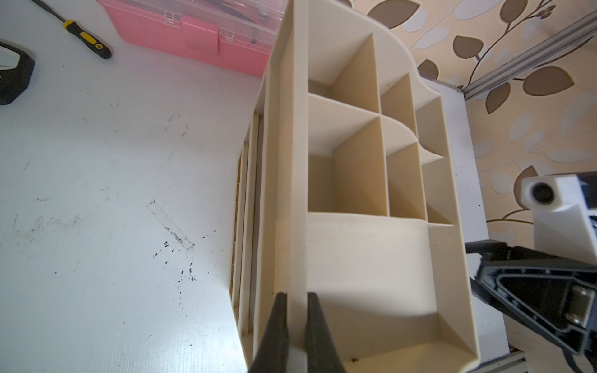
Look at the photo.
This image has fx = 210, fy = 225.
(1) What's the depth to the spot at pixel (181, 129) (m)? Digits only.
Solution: 0.343
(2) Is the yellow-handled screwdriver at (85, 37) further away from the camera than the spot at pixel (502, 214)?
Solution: no
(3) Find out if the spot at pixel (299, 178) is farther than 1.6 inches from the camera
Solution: yes
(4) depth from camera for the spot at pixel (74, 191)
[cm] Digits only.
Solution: 27.8
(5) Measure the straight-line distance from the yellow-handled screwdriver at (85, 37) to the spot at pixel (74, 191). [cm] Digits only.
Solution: 21.3
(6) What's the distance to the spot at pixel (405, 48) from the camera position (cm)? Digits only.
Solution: 17.2
